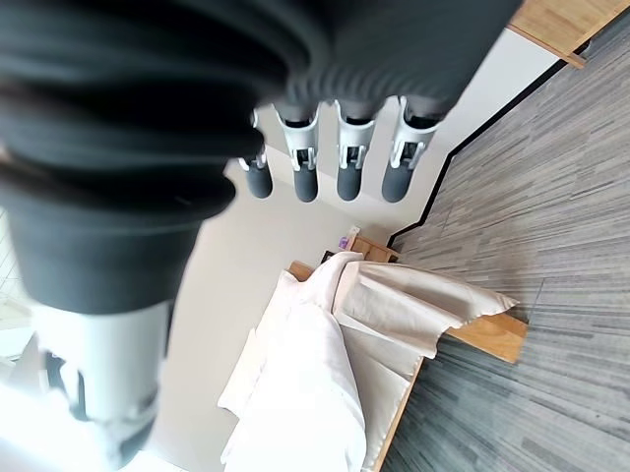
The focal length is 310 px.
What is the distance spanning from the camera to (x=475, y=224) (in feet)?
4.526

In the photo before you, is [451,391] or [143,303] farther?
[451,391]

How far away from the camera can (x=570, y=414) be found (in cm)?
69.0

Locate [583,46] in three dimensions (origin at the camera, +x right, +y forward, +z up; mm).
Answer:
(1073, 1156, 776)

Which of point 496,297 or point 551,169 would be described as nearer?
point 496,297

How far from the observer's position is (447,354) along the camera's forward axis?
1.173m

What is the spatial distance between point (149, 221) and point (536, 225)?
1.275 m

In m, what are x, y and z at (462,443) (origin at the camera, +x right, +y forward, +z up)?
(0.482, 0.927, -0.575)

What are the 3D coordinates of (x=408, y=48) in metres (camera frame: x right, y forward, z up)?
(0.023, 0.067, 0.044)

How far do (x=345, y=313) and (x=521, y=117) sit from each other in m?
1.271

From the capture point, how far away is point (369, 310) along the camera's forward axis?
0.882 m

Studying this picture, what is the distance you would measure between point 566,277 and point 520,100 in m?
1.042

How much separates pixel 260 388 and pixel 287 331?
7.55 inches

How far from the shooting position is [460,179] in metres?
1.719

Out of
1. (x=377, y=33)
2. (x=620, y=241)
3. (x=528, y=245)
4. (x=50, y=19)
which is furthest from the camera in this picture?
(x=528, y=245)

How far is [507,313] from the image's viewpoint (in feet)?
3.197

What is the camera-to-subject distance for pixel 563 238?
0.916 m

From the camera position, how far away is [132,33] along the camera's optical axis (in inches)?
1.68

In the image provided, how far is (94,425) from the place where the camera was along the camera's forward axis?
0.232 feet

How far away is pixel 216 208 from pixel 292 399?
2.853 feet

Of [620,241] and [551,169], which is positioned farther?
[551,169]

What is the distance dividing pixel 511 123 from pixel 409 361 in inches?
50.62

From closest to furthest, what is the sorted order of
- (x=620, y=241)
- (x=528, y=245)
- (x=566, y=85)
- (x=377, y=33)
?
(x=377, y=33), (x=620, y=241), (x=528, y=245), (x=566, y=85)
